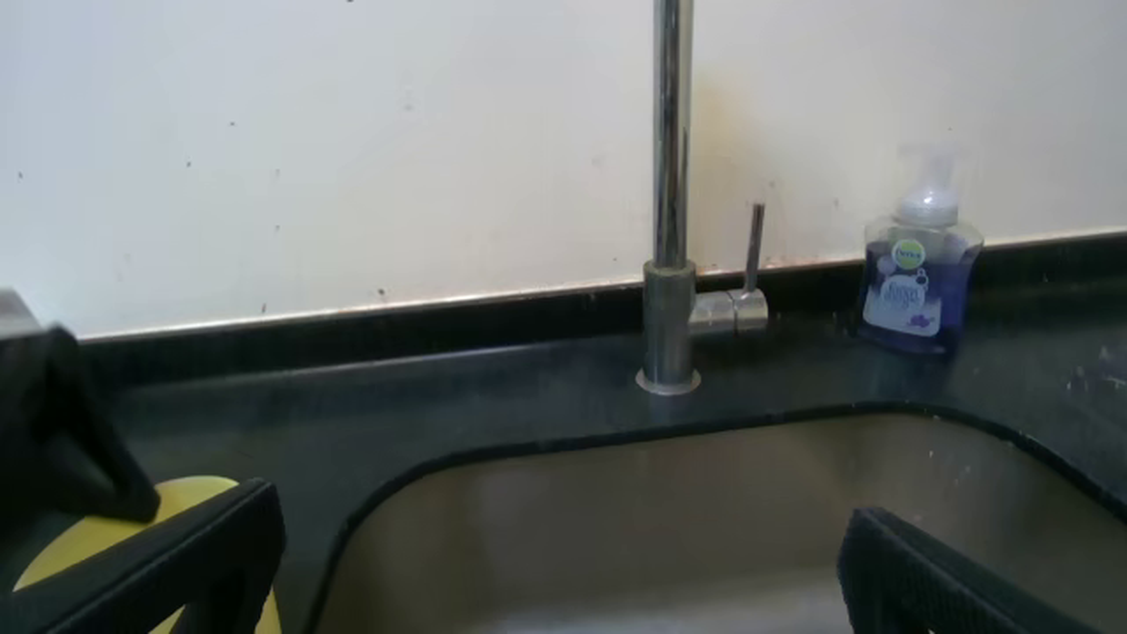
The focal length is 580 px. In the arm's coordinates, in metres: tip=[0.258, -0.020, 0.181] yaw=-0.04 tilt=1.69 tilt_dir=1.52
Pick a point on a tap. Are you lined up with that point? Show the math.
Tap: at (668, 196)
Going straight down, the gripper lands: below the image
Gap right in the image ≈ 0.049 m
Gap up in the image ≈ 0.375 m
Image right, in the arm's axes = (cos(yaw), sin(yaw)) = (cos(-0.04), sin(-0.04)) = (0.999, -0.040)
Image up, in the arm's axes = (-sin(yaw), cos(yaw)) = (0.040, 0.999)
Move = gap right × image right + gap up × image up = 0.049 × (0.999, -0.040) + 0.375 × (0.040, 0.999) = (0.064, 0.373) m
New position = tip + move = (0.258, -0.020) + (0.064, 0.373) = (0.322, 0.353) m
Distance to move = √(0.064² + 0.373²) = 0.378 m
Lined up (within 0.02 m)? 0.378 ≥ 0.02, so no
